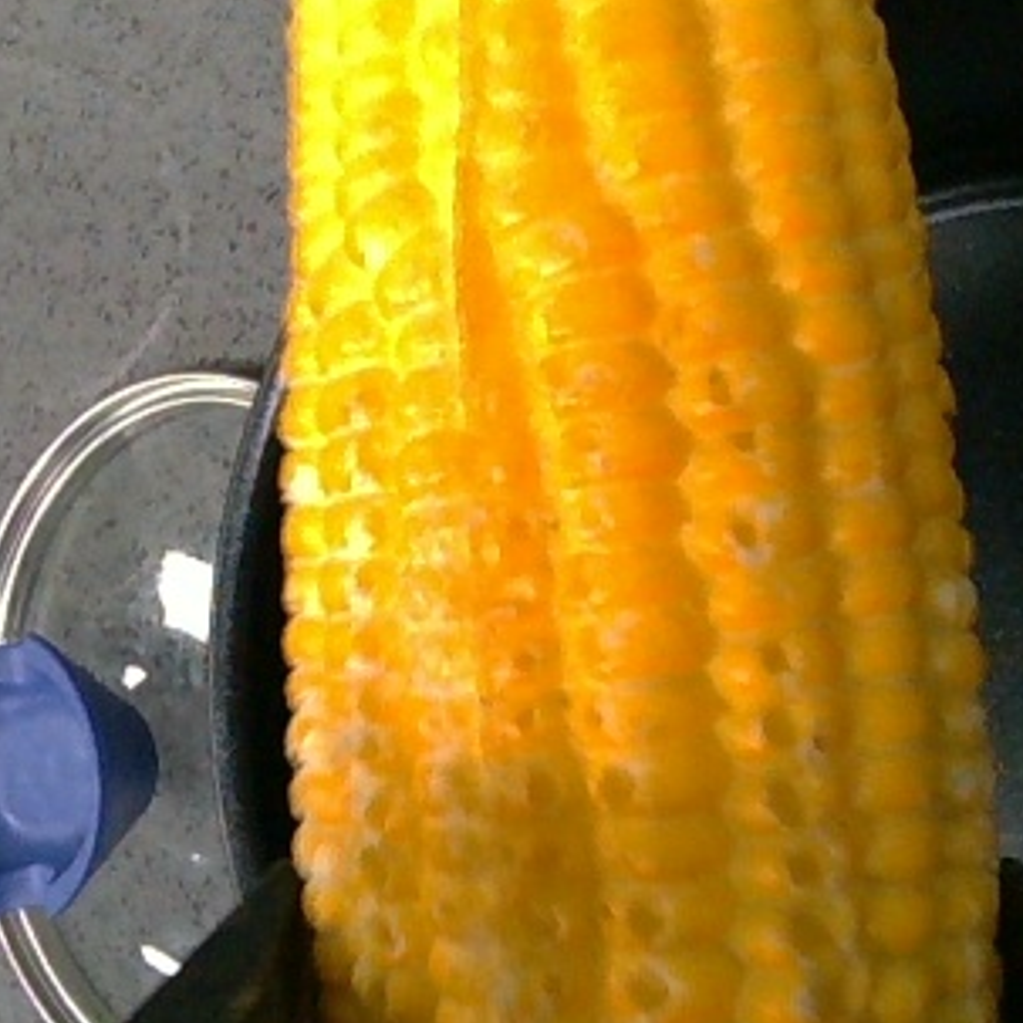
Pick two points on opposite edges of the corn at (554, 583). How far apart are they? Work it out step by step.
Real size: about 4.5 cm
Edge pixels: (286, 603), (970, 553)
Size in pixels = sqrt((970 - 286)^2 + (603 - 553)^2) = 686 px
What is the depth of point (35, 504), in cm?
32.4
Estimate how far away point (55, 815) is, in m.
0.263
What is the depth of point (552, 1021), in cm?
7.7
